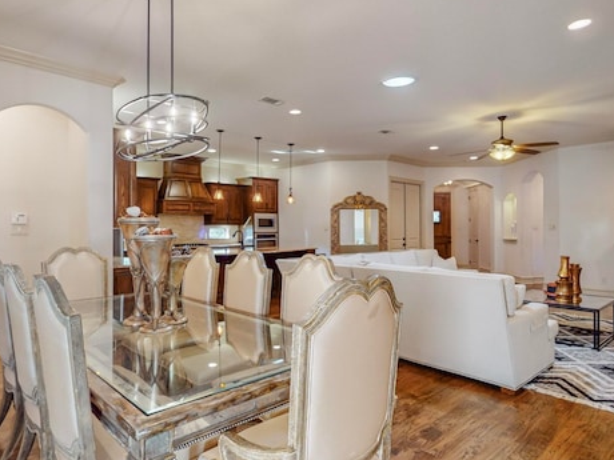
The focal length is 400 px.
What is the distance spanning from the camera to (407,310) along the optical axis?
3536mm

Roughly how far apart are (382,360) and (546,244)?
746cm

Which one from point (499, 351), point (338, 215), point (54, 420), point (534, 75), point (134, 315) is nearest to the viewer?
point (54, 420)

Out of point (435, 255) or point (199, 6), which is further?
point (435, 255)

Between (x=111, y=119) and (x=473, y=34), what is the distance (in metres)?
3.24

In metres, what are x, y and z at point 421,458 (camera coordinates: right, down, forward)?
(0.62, 1.23, 2.14)

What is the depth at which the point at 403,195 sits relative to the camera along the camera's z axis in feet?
27.8

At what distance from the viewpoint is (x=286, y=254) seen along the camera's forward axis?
23.2 feet

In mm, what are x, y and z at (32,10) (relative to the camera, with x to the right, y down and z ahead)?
(-1756, -1411, 2628)

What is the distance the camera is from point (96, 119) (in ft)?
12.5

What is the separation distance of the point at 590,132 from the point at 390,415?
6.35 m

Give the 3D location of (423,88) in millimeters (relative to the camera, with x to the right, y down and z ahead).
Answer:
(1180, -1424, 4051)

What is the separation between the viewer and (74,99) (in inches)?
145

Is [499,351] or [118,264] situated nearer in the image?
[499,351]

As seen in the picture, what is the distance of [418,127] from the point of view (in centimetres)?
565

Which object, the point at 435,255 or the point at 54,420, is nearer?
the point at 54,420

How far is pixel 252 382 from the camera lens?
153cm

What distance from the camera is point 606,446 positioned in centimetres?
223

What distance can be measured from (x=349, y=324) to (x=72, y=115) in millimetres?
3648

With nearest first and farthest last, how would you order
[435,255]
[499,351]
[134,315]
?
1. [134,315]
2. [499,351]
3. [435,255]

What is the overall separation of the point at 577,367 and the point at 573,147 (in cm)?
488

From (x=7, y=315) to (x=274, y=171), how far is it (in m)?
7.49

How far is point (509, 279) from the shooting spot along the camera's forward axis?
2987mm
